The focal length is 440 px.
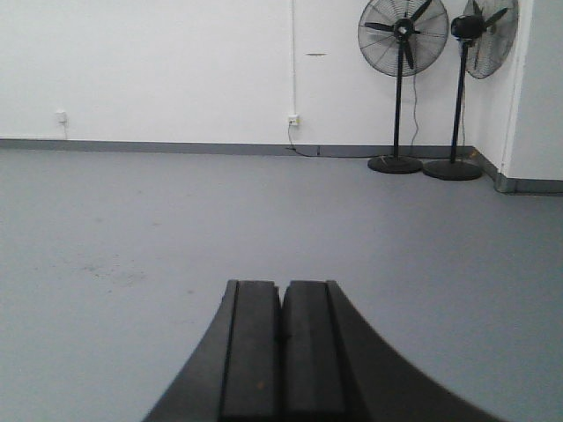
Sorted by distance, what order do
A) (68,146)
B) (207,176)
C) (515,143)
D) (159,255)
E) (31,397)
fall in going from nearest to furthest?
(31,397), (159,255), (515,143), (207,176), (68,146)

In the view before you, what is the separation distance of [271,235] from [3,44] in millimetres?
2985

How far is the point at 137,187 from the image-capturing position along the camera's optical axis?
293.5 cm

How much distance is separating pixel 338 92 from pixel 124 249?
1989 millimetres

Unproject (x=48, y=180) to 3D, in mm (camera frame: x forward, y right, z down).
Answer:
(3118, -1648, -220)

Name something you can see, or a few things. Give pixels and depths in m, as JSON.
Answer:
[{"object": "white wall", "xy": [158, 62], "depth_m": 3.408}]

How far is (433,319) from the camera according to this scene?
1580 mm

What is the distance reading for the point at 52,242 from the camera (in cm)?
221.9

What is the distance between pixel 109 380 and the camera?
135.2cm

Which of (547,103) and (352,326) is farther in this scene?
(547,103)

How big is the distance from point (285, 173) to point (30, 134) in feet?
7.788

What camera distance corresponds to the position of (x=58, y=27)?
3419 millimetres

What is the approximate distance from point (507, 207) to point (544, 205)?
211 mm

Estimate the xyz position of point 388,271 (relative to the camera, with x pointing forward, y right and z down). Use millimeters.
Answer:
(1879, 456, 260)

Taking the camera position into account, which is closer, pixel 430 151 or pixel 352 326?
pixel 352 326

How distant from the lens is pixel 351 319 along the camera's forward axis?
4.50 inches

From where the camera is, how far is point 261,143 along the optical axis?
354.3 centimetres

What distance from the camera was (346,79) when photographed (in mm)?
3248
